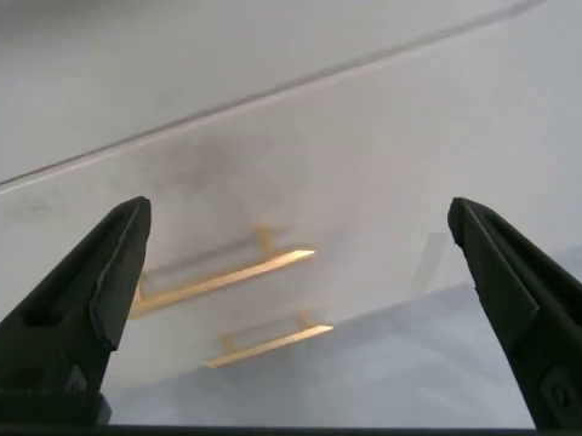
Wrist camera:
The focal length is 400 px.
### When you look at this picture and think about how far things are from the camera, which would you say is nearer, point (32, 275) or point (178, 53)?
Point (178, 53)

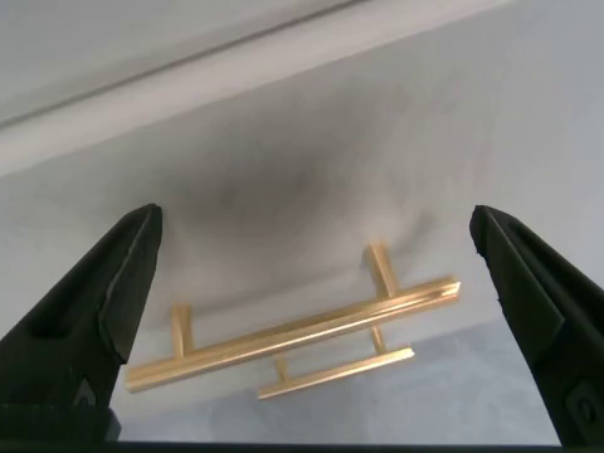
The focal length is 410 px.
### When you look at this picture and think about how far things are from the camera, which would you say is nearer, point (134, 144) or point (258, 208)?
Point (134, 144)

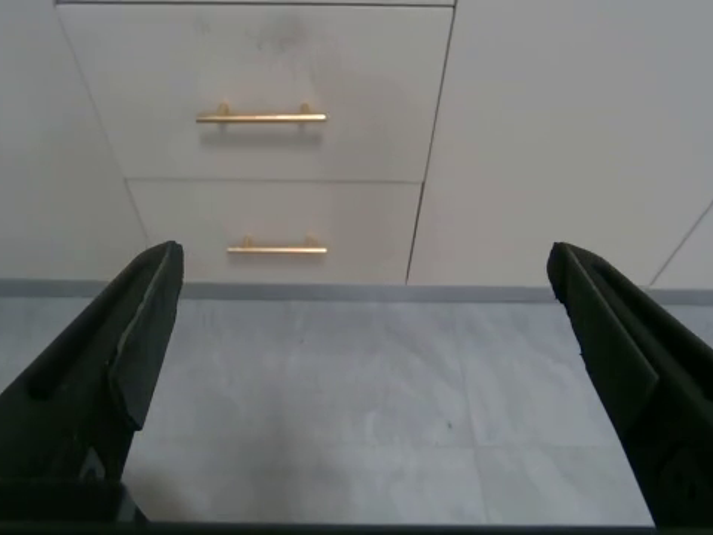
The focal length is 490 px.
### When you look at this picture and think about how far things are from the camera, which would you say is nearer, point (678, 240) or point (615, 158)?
Point (615, 158)

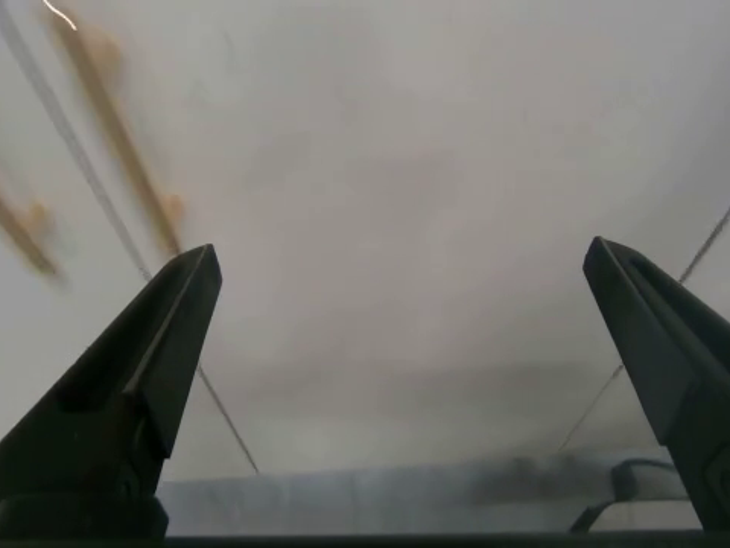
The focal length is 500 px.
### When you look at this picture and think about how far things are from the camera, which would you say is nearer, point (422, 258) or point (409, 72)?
Point (409, 72)

